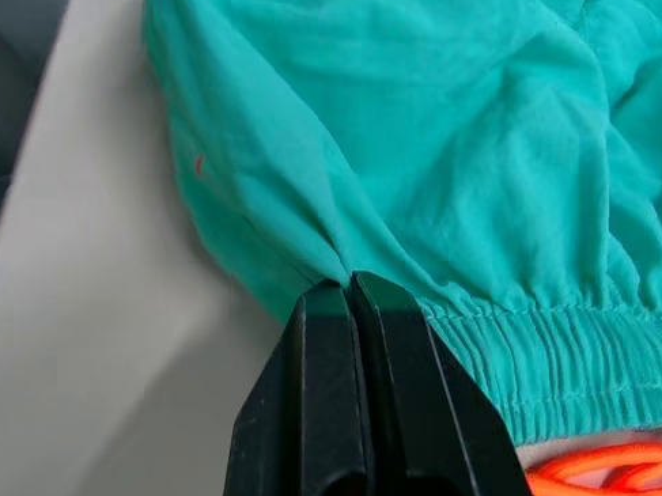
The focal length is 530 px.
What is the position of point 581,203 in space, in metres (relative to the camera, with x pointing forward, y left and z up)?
(0.129, -0.060, 0.011)

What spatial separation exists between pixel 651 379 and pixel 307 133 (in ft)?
0.288

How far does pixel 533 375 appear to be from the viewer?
0.104m

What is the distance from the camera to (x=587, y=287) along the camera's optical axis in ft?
0.396

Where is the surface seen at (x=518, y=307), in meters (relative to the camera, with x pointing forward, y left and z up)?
(0.113, -0.039, -0.013)

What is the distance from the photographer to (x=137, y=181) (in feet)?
0.412

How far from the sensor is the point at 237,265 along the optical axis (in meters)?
0.111

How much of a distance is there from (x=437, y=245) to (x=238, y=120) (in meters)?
0.049

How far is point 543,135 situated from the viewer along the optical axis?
13.0cm

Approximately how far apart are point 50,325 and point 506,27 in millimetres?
129

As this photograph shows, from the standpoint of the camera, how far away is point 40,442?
99 millimetres

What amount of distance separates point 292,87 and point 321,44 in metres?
0.012

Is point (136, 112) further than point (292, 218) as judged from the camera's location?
Yes

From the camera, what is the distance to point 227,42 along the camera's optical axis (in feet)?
0.341

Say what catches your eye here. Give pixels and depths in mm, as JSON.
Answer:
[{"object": "orange drawstring", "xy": [638, 476], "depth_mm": 121}]

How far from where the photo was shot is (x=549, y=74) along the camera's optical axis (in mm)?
142
